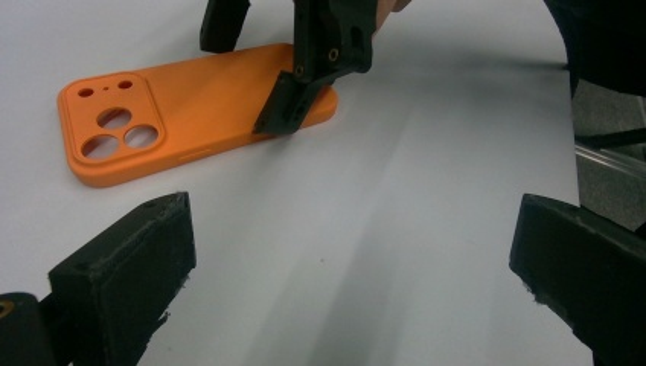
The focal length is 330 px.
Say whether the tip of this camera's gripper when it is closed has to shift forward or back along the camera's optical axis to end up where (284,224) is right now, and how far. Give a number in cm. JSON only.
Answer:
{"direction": "forward", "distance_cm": 5.7}

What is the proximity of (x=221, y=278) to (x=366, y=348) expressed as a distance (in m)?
0.07

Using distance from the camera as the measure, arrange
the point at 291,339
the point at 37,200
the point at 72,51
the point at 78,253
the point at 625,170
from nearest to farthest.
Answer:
the point at 78,253 < the point at 291,339 < the point at 37,200 < the point at 72,51 < the point at 625,170

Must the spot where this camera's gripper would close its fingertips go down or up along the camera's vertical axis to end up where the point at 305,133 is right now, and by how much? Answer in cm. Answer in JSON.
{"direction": "up", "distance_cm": 3.9}

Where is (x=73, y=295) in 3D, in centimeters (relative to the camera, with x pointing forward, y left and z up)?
(5.5, 4.2, -1.9)

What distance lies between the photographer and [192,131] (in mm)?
183

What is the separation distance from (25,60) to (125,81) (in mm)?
81

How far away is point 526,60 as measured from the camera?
29.5cm

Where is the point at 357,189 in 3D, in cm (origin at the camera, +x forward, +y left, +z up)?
(18.9, -1.9, -0.4)

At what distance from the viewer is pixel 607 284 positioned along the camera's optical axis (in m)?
0.07

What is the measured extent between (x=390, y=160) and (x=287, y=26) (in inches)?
6.13

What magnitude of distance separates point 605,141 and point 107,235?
1550 mm

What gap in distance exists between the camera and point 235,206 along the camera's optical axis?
17.2cm

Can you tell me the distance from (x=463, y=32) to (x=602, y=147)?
1.25m

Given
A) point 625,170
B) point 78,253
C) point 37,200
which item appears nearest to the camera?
point 78,253

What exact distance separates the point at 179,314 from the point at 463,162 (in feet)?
0.60

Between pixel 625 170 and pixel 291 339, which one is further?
pixel 625 170

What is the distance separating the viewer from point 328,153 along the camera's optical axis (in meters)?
0.20

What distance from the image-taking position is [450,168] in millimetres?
208

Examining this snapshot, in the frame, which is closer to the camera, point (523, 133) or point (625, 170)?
point (523, 133)

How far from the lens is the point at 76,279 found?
54mm

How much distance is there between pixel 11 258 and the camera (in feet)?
0.47

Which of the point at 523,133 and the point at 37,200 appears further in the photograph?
the point at 523,133

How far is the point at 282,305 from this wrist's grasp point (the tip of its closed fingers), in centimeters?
6.4

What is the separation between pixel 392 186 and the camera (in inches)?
7.63

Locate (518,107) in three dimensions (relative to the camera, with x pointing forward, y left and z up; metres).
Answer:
(0.254, -0.151, 0.059)

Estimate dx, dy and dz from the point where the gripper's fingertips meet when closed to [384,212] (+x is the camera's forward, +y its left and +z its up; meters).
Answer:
(0.069, -0.024, -0.009)
